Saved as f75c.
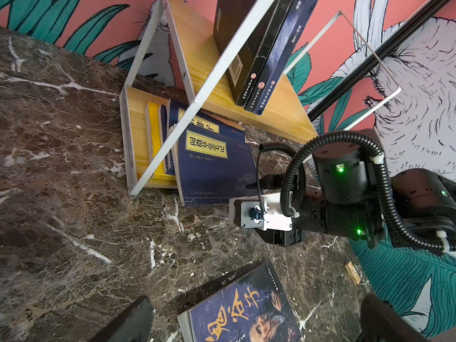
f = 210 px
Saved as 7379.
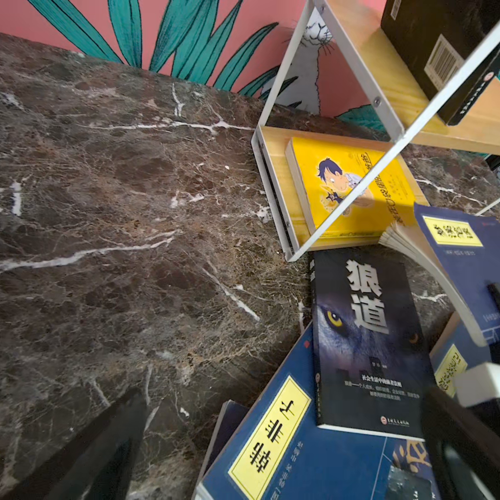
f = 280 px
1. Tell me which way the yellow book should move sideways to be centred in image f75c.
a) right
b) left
a
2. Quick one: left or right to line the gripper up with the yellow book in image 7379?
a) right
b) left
a
